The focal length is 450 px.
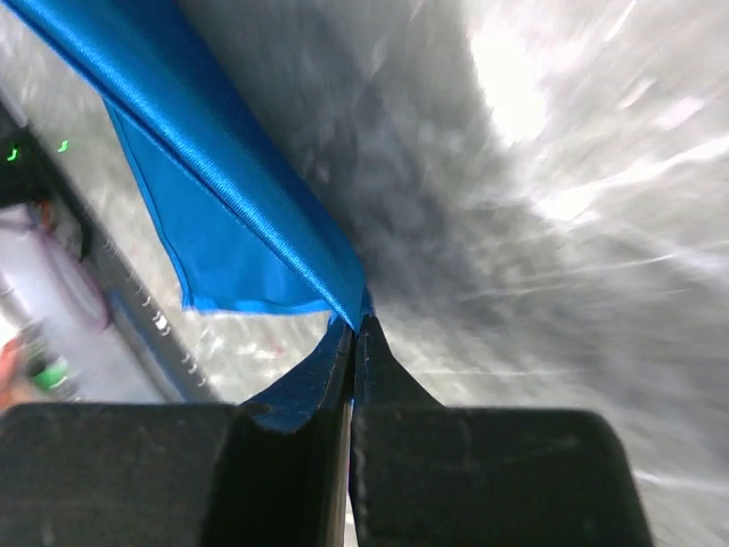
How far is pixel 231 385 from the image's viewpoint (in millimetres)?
352

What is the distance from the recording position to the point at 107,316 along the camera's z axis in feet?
1.511

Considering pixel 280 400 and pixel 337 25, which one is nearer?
pixel 280 400

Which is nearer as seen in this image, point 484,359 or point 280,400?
point 280,400

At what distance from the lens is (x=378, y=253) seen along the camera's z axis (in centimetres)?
19.5

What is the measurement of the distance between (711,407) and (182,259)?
0.298m

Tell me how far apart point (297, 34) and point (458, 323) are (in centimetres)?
13.1

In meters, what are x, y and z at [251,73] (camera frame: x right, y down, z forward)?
(-0.055, -0.089, 0.200)

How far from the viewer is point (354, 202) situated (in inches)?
7.55

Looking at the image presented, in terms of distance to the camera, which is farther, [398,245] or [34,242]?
[34,242]

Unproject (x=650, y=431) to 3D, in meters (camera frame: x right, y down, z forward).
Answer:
(0.093, 0.054, 0.149)

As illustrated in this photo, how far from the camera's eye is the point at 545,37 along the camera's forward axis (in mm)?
123

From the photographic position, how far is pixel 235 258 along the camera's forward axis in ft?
0.883

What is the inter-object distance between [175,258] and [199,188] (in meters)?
0.076

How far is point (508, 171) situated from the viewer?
0.145m

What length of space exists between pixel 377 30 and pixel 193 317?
266 millimetres

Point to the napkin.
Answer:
(228, 194)

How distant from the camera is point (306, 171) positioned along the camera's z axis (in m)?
0.203
